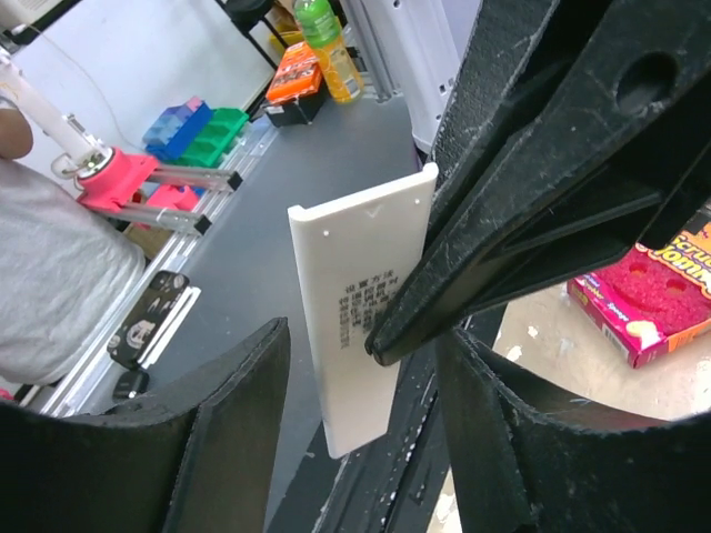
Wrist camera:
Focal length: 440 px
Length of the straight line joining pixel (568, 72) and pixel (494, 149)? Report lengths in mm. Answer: ~19 millimetres
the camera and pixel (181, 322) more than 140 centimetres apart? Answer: no
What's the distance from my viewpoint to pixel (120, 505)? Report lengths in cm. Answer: Pixel (120, 505) sits about 5.1 centimetres away.
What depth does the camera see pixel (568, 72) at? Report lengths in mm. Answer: 77 millimetres or so.
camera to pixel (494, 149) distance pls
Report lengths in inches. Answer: Maybe 3.5 inches.
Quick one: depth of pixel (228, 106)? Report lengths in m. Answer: The camera is 2.535 metres from pixel (228, 106).
